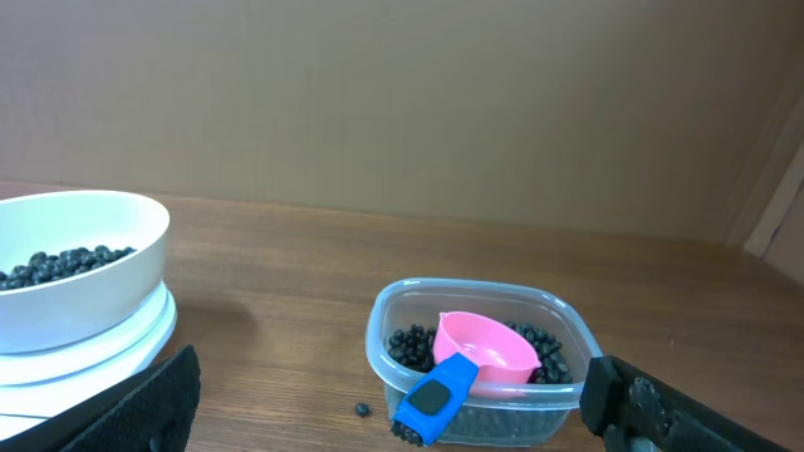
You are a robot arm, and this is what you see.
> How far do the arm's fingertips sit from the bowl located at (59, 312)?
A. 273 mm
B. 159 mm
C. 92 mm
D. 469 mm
A. 273 mm
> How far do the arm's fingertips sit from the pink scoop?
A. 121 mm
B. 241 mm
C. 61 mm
B. 241 mm
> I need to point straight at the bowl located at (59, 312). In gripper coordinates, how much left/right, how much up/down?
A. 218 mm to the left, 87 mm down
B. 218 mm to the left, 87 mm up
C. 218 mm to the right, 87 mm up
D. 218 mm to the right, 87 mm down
A. 218 mm to the left, 87 mm down
